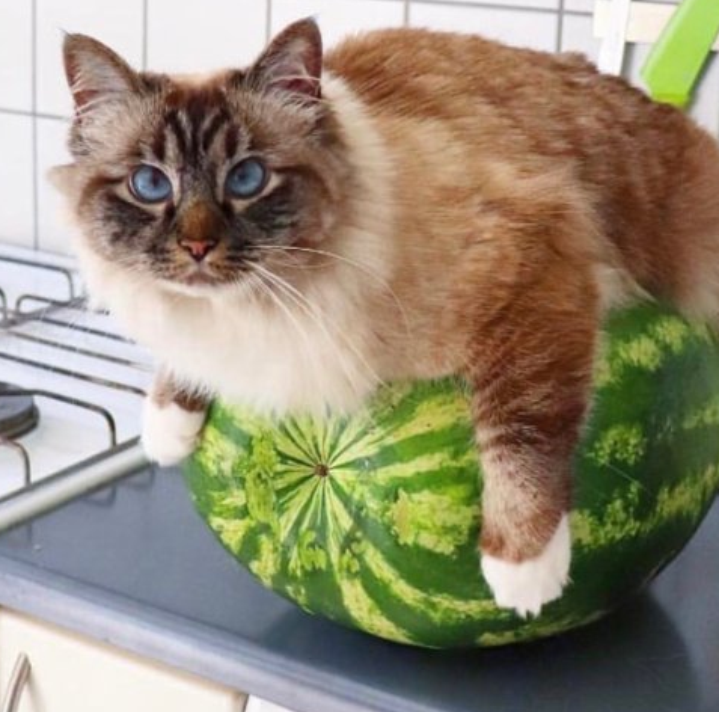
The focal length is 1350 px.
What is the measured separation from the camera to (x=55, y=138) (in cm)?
188

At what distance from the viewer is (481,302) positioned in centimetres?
90

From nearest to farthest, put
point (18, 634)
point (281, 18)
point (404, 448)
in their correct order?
point (404, 448), point (18, 634), point (281, 18)

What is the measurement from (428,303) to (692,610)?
34 cm

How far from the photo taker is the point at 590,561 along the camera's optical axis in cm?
92

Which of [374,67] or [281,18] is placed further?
[281,18]

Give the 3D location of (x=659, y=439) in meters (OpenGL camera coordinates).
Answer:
(0.21, -0.06, -0.92)

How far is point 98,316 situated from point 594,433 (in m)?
0.91

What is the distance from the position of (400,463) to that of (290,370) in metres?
0.10

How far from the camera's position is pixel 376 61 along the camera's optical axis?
1025 millimetres

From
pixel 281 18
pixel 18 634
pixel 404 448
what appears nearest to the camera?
pixel 404 448

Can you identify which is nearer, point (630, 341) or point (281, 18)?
point (630, 341)

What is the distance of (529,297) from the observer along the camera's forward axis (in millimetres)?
899

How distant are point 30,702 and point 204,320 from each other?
0.38 meters

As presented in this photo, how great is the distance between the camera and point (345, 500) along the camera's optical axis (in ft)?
2.98

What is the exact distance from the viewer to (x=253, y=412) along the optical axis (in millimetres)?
948

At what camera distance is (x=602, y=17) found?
1.44 meters

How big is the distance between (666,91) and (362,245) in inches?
25.3

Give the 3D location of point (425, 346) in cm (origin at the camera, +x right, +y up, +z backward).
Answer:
(4, 1, -90)

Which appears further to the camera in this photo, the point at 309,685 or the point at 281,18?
the point at 281,18

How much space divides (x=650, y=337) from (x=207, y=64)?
946 millimetres

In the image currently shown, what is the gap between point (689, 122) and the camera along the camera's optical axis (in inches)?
45.4

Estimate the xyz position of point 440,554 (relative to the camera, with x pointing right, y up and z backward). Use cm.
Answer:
(5, -13, -89)
